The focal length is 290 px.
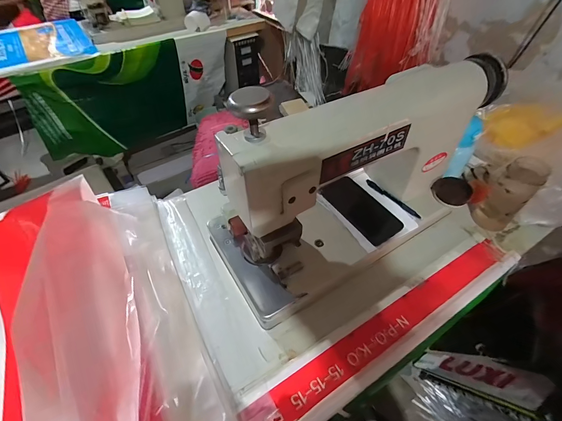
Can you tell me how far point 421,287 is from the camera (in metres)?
0.528

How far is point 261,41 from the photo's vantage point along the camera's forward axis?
1867mm

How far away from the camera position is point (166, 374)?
1.378ft

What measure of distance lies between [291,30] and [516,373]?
62.18 inches

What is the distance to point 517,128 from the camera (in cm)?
71.1

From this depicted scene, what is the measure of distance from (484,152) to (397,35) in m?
0.497

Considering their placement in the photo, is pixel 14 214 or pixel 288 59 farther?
pixel 288 59

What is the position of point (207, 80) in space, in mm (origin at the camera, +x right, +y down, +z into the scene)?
(-394, -699, 1576)

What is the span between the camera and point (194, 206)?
0.668m

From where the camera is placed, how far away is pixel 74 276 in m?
0.447

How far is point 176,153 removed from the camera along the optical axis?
5.730 feet

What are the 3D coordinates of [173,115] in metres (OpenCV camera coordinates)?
(-0.589, -0.522, 1.608)

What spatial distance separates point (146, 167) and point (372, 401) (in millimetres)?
1595

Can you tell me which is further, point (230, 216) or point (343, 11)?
point (343, 11)

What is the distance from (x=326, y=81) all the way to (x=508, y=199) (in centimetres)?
107.2

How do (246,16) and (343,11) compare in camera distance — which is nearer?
(343,11)

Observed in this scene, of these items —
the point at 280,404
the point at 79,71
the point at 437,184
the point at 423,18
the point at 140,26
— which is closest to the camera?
the point at 280,404

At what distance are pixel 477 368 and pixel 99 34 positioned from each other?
1.906m

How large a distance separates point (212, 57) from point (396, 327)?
149.4 centimetres

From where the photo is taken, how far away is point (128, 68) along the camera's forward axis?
1.297 metres

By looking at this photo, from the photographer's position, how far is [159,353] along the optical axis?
43.2cm

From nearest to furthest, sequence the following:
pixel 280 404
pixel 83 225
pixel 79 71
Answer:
pixel 280 404
pixel 83 225
pixel 79 71

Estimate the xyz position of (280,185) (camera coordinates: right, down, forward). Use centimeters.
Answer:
(-0.1, -3.1, 36.9)
